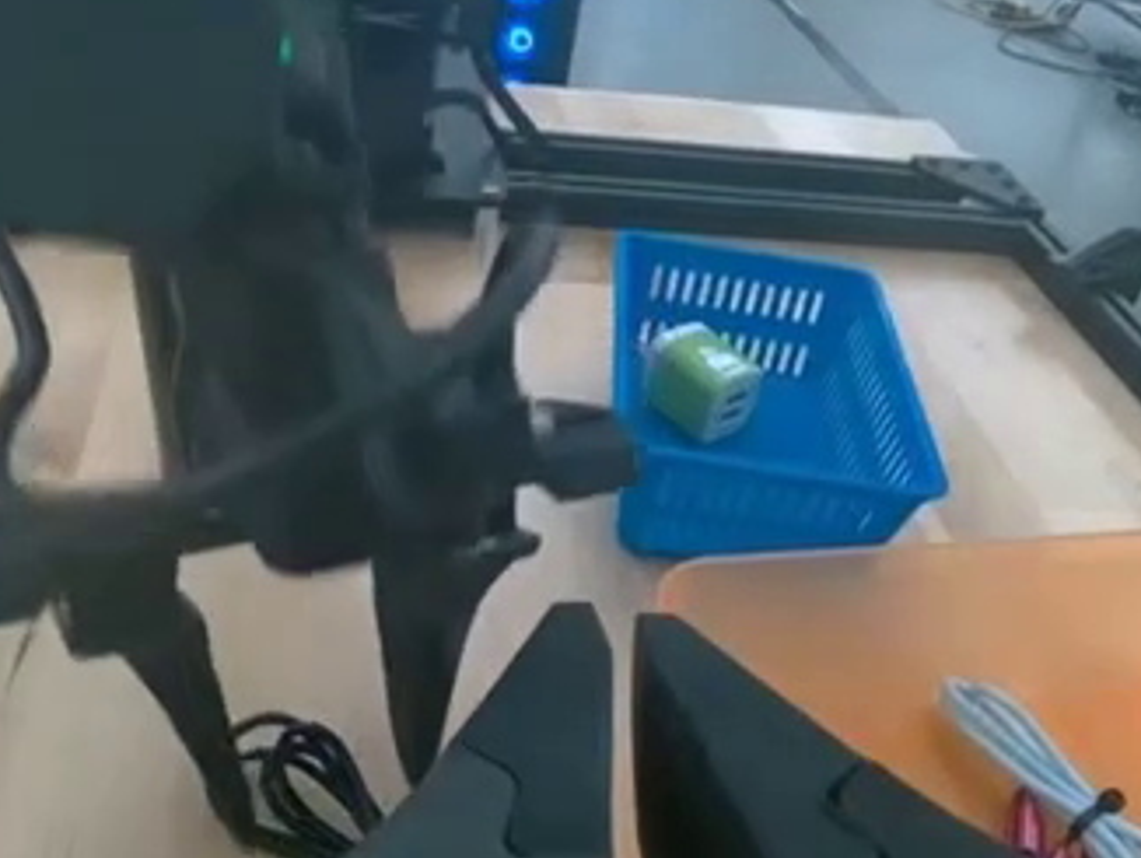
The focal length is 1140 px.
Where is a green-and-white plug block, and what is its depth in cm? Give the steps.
Pixel: (701, 376)
Opposite edges: (652, 347), (748, 418)
Size in pixels = sqrt((748 - 652)^2 + (418 - 347)^2) = 119 px
Real size ≈ 4.8 cm
Distance = focal length * real size / size in pixels = 1140 * 4.8 / 119 = 46.0 cm
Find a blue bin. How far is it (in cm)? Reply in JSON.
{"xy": [820, 478], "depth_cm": 37.3}
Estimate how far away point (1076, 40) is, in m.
3.836
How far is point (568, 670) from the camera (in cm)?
8.9
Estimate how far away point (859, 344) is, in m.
0.476
